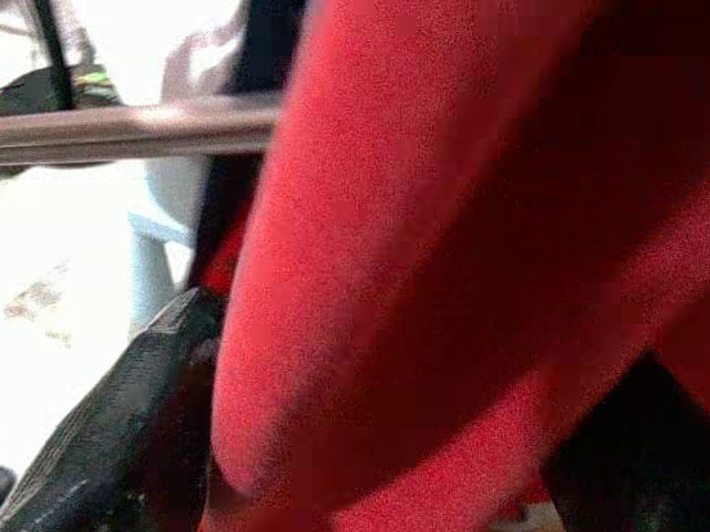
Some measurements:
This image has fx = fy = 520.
[INFO] pixel (21, 400) camera depth (m): 0.72
[INFO] sensor-to-pixel (457, 518) distance (m): 0.07
[INFO] pixel (281, 291) depth from viewpoint (m): 0.06
[INFO] range to pixel (324, 494) (m): 0.07
[INFO] depth at pixel (215, 497) (m): 0.08
[INFO] pixel (143, 341) depth (from camera) (m): 0.07
